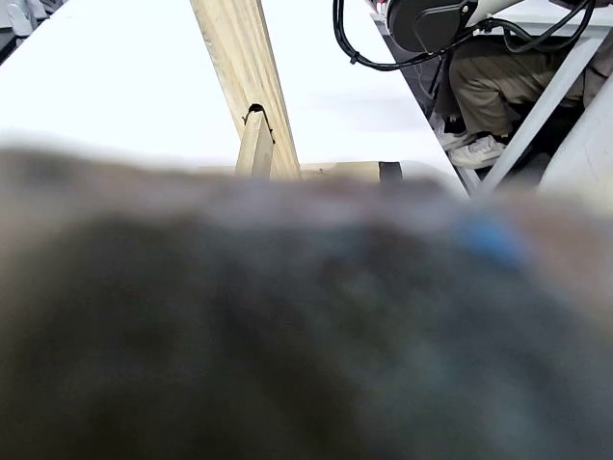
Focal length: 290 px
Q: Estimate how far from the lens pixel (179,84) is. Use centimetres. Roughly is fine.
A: 48 centimetres
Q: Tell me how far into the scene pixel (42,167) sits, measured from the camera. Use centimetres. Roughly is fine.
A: 9 centimetres
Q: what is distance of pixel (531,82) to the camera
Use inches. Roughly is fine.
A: 35 inches
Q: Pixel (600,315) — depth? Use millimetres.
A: 67 millimetres
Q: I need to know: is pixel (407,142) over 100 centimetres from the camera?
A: no
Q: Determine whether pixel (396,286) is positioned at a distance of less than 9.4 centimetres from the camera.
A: yes
